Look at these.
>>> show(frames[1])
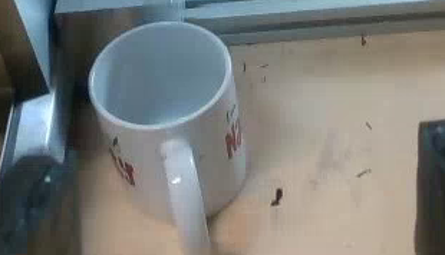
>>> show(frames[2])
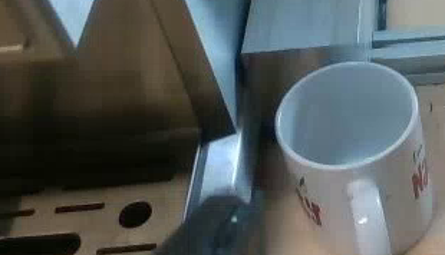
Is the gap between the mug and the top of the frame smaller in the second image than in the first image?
No.
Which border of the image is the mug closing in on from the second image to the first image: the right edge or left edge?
Left edge.
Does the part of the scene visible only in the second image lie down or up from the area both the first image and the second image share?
Up.
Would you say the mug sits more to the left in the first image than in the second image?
Yes.
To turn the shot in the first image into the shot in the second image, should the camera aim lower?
No.
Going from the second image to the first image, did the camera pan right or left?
Right.
